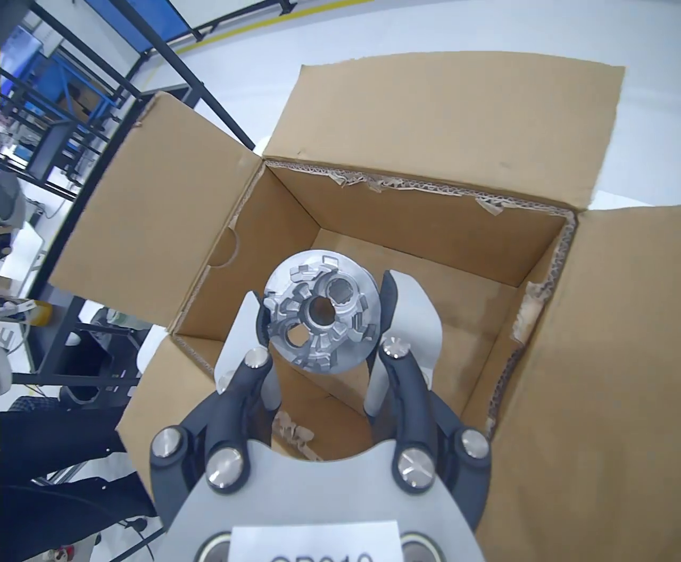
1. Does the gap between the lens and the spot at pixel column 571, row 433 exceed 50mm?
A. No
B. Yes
B.
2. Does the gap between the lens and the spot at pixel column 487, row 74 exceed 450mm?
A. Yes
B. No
B.
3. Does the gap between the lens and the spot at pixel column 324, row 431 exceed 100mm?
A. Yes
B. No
A.
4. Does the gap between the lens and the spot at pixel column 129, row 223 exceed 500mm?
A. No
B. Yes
A.
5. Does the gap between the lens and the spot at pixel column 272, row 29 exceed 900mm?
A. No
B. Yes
B.
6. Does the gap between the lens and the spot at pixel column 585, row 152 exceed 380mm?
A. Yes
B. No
B.
